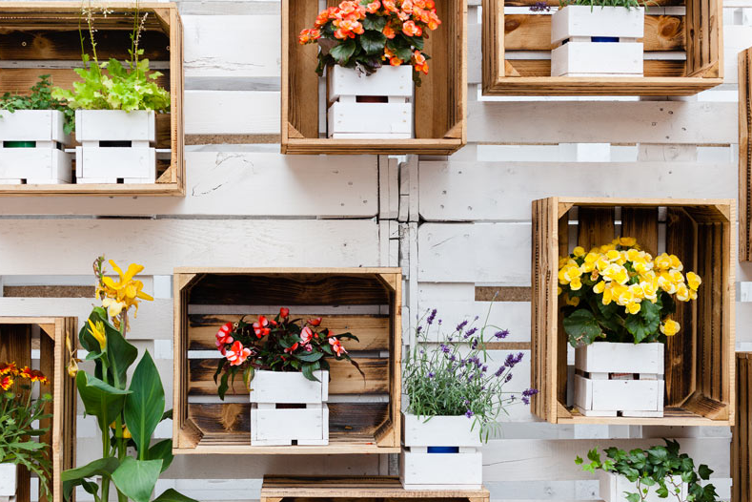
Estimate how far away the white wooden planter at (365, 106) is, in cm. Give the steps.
Opposite edges: (327, 100), (412, 100)
True size ≈ 22.6 cm
Size in pixels = 412 − 327 = 85 px
Focal length ≈ 790 px
Depth = focal length × true size ÷ size in pixels = 790 × 22.6 ÷ 85 = 210.0 cm
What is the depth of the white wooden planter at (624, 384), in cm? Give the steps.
Opposite edges: (574, 379), (664, 379)
True size ≈ 24.2 cm
Size in pixels = 664 − 574 = 90 px
Depth = focal length × true size ÷ size in pixels = 790 × 24.2 ÷ 90 = 212.4 cm
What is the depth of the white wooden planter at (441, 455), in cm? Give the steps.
Opposite edges: (400, 457), (482, 457)
True size ≈ 21.4 cm
Size in pixels = 482 − 400 = 82 px
Depth = focal length × true size ÷ size in pixels = 790 × 21.4 ÷ 82 = 206.2 cm
